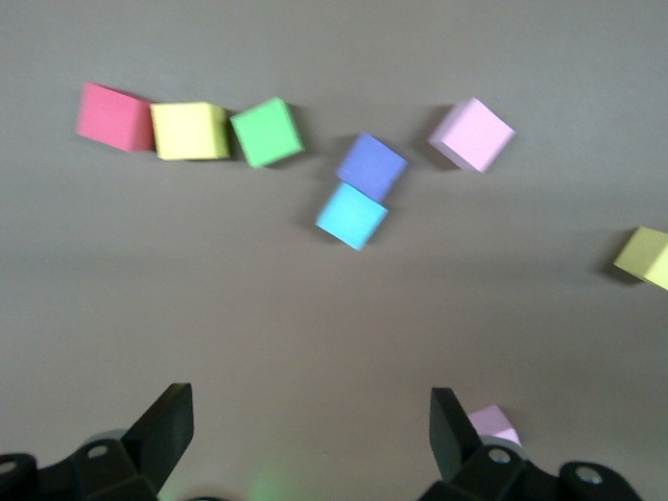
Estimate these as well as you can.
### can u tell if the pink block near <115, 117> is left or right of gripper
Left, no doubt.

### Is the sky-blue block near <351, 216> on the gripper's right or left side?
Right, I think.

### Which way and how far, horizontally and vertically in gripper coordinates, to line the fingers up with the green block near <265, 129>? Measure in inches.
It's 2.8 in left and 7.0 in up.

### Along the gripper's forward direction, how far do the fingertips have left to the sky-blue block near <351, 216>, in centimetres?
Approx. 33.1 cm.

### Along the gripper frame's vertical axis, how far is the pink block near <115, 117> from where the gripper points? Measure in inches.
Go 7.5 in up.

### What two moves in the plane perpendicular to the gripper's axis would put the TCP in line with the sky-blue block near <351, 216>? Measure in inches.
Go 1.0 in right and 3.1 in up.

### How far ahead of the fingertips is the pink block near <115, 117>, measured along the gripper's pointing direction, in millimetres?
About 303 mm, forward only.

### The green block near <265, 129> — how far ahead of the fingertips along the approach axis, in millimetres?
About 309 mm, forward only.

